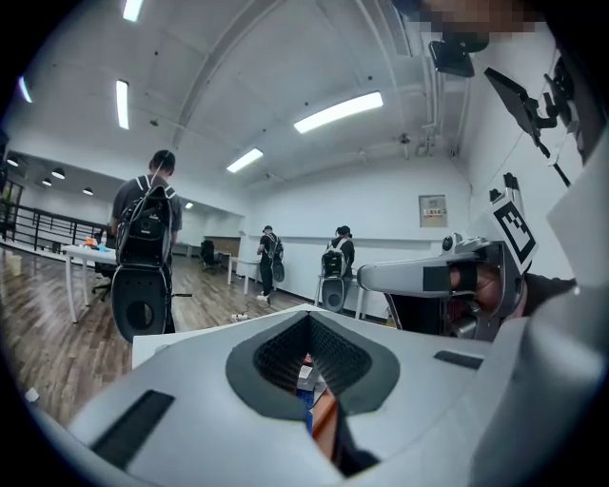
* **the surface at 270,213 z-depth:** 158.2 inches
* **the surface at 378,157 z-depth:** 96.7 inches
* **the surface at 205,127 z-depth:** 85.3 inches
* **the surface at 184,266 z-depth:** 155.1 inches
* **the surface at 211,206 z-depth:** 144.2 inches
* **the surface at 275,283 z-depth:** 144.9 inches
